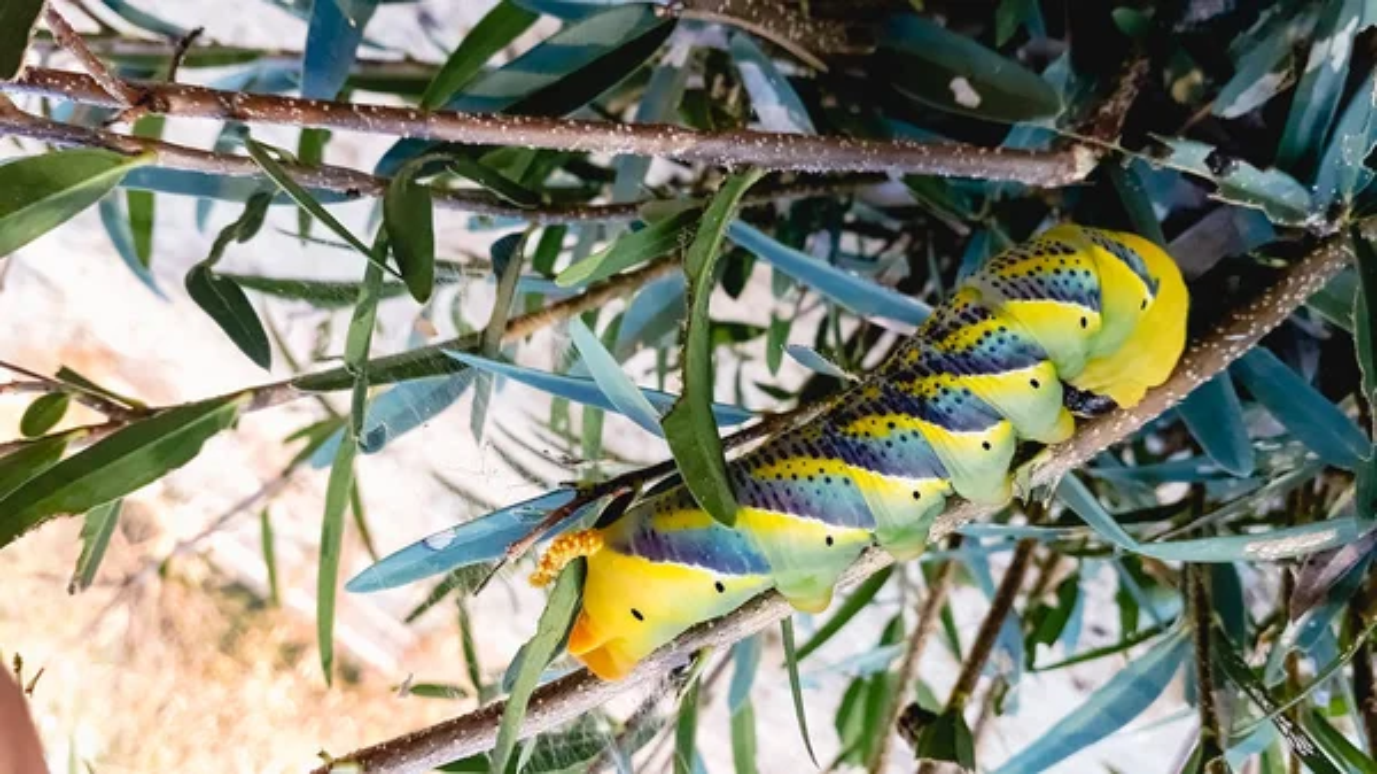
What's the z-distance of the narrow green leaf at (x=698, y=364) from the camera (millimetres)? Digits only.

207

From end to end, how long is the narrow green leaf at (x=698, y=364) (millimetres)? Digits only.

40

